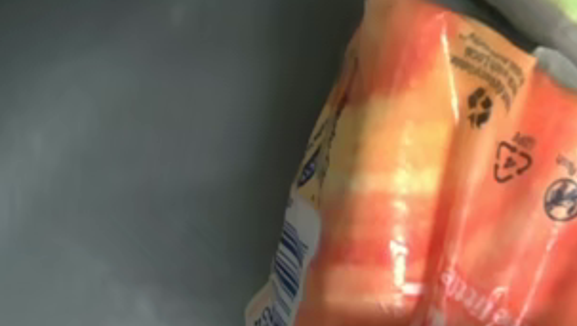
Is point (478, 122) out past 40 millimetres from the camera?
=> yes
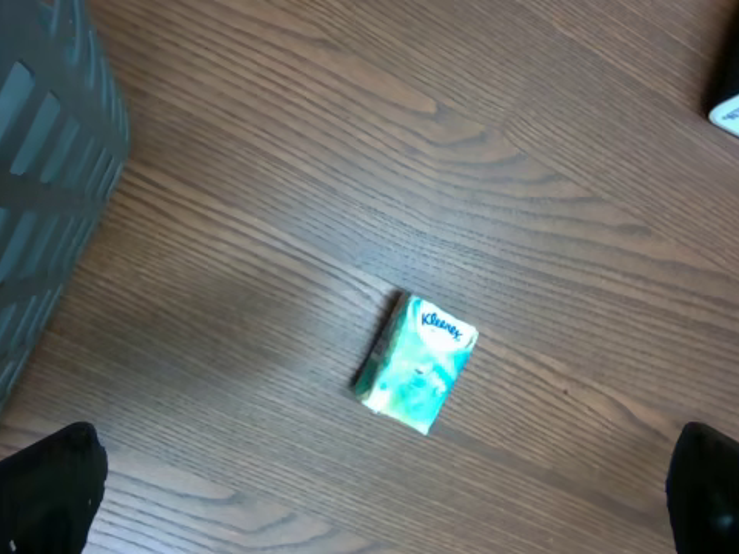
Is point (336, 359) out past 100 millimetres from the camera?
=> yes
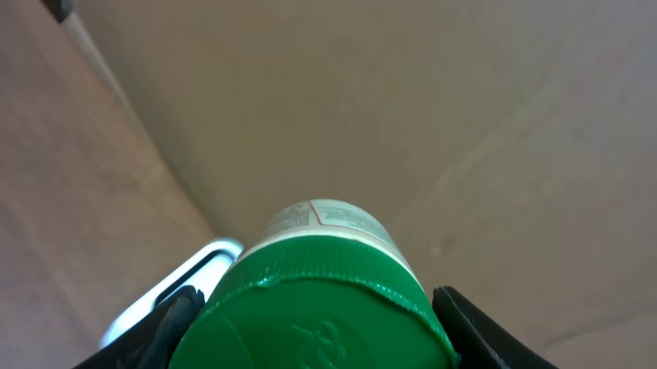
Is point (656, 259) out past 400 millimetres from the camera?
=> no
